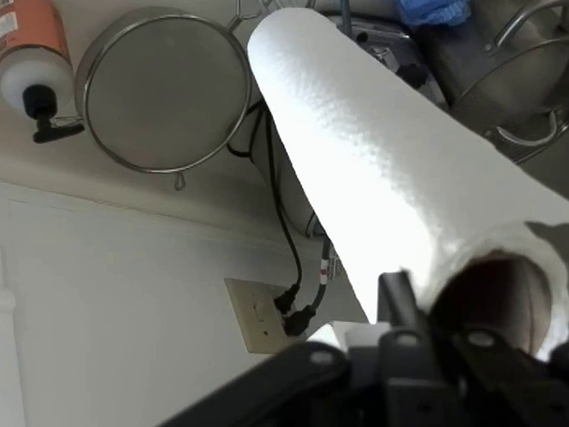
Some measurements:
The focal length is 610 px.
The estimated depth of the cardboard core at x=501, y=298 from the camera is 0.17m.
Of the two, the spot at x=59, y=91 and the spot at x=556, y=129, the one nearest the camera is the spot at x=59, y=91.
In the comparison between the spot at x=245, y=402 and the spot at x=349, y=138, the closer to the camera is the spot at x=245, y=402.
A string stretched from the spot at x=297, y=328 to the cardboard core at x=501, y=298 would measure 0.67m.
Of the spot at x=254, y=259 and the spot at x=76, y=146, the one nearer the lens is the spot at x=76, y=146.
